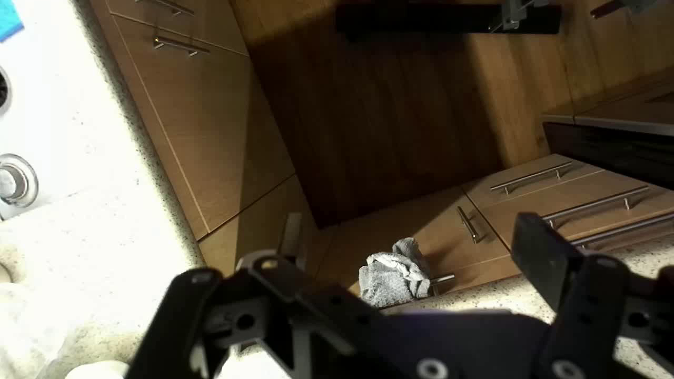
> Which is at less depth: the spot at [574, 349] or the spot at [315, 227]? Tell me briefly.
Going with the spot at [574, 349].
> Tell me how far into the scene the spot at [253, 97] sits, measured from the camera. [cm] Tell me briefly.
The spot at [253, 97] sits about 117 cm away.
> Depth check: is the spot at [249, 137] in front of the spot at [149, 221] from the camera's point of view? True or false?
False.
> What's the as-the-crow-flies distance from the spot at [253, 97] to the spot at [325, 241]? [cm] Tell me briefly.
Straight line: 50 cm.
